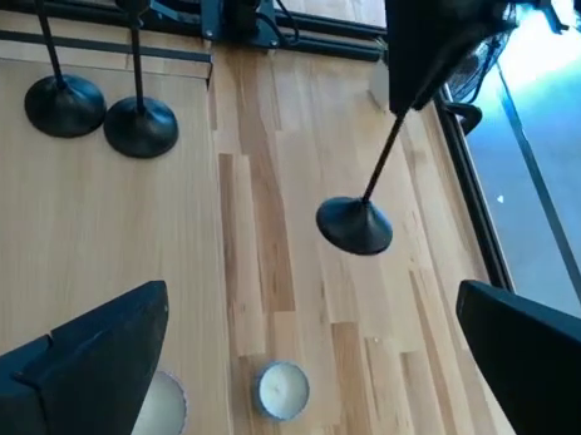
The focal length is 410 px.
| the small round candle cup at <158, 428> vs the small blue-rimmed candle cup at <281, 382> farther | the small blue-rimmed candle cup |
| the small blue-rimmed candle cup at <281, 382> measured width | 2.4 inches |
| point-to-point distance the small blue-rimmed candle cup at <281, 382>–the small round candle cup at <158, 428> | 8.0 inches |
